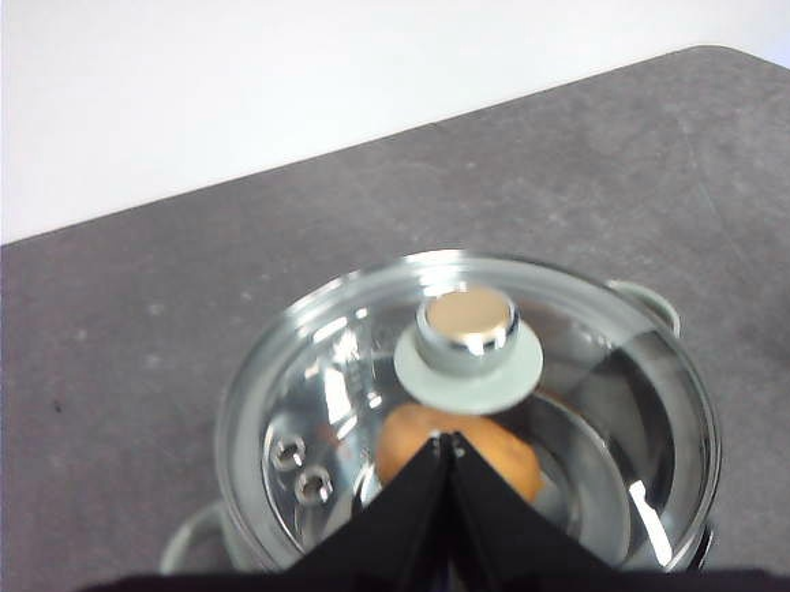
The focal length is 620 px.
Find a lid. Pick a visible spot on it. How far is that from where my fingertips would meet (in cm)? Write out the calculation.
Where the fingertips would meet: at (446, 453), depth ≈ 13.3 cm
Lid: at (528, 344), depth ≈ 28.7 cm
Ahead = object depth − fingertip depth = 28.7 − 13.3 = 15.4 cm
Right of the fingertips ≈ 3.8 cm
Down from the fingertips ≈ -1.9 cm
Straight-line distance = √(ahead² + right² + down²) = √(15.4² + 3.8² + (-1.9)²) = 16.0 cm
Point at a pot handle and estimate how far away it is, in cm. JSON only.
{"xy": [205, 524], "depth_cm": 28.4}
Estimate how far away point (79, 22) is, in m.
0.591
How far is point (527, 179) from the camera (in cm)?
73.5
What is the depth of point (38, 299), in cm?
60.6
